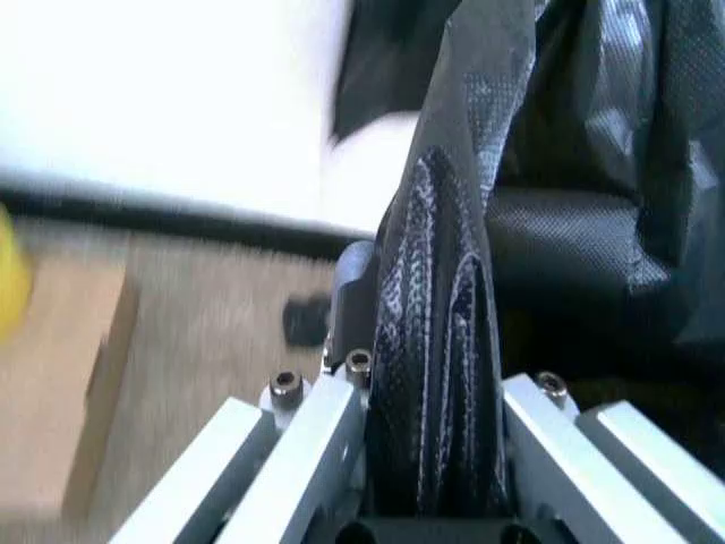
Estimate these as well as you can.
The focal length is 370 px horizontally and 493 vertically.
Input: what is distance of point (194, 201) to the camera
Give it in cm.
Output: ~46.1 centimetres
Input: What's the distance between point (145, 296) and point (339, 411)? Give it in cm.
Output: ~45.2 centimetres
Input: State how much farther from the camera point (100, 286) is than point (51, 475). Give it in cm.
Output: ~8.6 centimetres
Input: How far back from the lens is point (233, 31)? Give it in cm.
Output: ~34.2 centimetres
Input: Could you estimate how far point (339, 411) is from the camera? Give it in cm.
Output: ~7.8 centimetres
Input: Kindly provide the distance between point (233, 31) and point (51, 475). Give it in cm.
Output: ~32.3 centimetres
